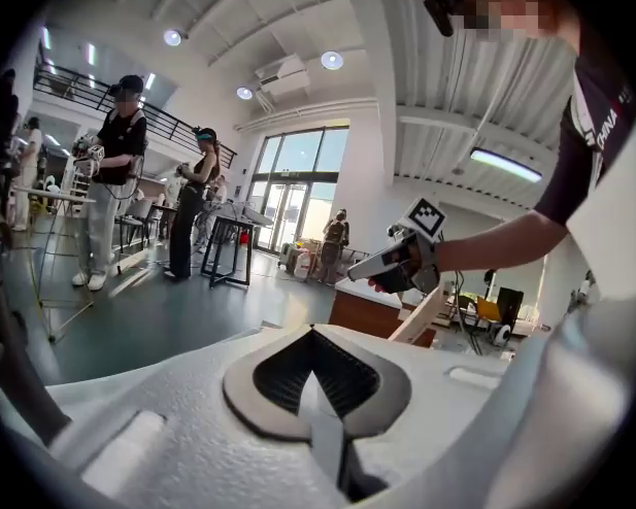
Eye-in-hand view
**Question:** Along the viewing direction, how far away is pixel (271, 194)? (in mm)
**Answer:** 4878

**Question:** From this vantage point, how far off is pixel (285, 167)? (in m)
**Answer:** 4.729

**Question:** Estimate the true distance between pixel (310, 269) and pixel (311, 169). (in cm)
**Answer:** 313.0

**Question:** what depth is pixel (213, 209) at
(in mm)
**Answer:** 1326

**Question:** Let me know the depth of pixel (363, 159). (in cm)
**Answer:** 338.2

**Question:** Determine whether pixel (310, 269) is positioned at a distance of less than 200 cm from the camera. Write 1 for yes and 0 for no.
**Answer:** 0

